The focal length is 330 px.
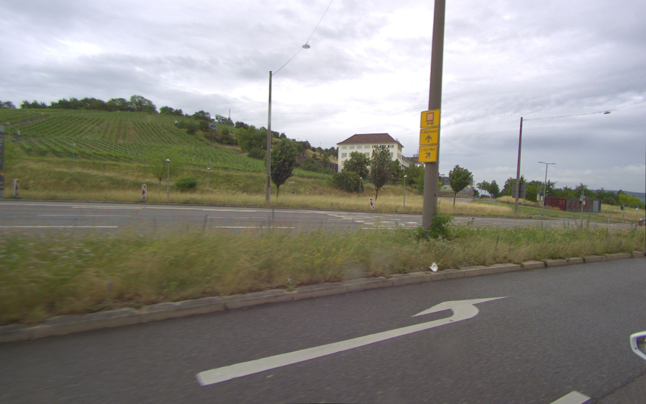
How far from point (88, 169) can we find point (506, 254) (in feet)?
169

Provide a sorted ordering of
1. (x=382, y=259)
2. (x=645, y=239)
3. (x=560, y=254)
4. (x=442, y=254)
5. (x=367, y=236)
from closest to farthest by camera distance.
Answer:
(x=382, y=259)
(x=442, y=254)
(x=367, y=236)
(x=560, y=254)
(x=645, y=239)

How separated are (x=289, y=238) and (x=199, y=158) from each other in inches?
3012

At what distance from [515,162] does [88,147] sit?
258ft

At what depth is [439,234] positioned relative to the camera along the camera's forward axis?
8.81 m

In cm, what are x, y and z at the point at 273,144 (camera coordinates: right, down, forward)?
(-596, -654, 3778)

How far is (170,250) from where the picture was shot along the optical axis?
548cm

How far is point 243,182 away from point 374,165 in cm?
2501

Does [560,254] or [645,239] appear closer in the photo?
[560,254]

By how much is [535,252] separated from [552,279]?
2476mm

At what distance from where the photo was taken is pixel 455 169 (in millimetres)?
47302

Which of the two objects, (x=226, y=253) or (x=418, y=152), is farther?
(x=418, y=152)

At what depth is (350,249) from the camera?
7.10 metres

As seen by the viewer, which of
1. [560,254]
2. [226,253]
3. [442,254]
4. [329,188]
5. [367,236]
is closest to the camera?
[226,253]

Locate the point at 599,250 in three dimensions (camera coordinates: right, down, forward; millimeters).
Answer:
(8503, 1372, 10267)

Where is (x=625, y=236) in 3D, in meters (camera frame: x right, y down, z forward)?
(10.47, 1.07, 11.56)

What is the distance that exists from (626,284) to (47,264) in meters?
9.75

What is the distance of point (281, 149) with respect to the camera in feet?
122

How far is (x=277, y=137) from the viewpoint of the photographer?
3818 centimetres

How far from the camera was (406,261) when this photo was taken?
6.94 metres

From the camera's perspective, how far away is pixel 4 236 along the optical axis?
5.81 metres

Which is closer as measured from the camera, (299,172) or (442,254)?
(442,254)

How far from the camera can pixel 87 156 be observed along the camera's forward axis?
59935mm
